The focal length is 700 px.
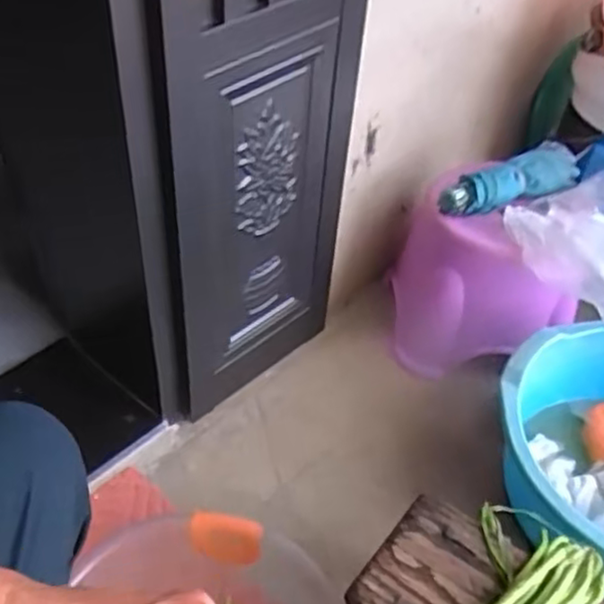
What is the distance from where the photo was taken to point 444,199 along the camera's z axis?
837 mm

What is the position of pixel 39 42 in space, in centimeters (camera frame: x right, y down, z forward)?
(-25.2, -24.5, 69.5)

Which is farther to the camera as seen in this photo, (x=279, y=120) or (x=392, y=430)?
(x=392, y=430)

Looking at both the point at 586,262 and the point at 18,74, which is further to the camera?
the point at 586,262

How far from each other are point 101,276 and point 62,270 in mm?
49

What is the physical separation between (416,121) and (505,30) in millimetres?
142

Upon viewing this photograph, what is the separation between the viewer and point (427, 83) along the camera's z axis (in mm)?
822

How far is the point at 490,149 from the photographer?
101.1cm

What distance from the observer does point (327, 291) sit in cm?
92.7

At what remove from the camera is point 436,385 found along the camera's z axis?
935 millimetres

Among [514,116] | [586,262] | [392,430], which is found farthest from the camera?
[514,116]

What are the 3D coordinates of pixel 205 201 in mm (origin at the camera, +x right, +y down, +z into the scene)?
(-92, -93, 678)

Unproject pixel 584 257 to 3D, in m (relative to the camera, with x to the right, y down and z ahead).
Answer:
(0.313, -0.046, 0.813)

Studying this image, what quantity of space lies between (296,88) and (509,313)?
1.355 feet

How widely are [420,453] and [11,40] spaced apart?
65.0cm

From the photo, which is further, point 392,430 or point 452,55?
point 392,430

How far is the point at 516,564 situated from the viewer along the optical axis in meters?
0.621

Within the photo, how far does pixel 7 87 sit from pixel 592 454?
777 millimetres

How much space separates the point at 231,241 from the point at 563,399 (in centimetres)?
45.7

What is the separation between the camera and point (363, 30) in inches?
27.49

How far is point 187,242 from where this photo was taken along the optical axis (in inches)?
27.73

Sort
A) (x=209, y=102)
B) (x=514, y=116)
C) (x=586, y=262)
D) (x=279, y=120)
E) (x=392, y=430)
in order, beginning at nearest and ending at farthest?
1. (x=209, y=102)
2. (x=279, y=120)
3. (x=586, y=262)
4. (x=392, y=430)
5. (x=514, y=116)

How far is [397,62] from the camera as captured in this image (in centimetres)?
75.9
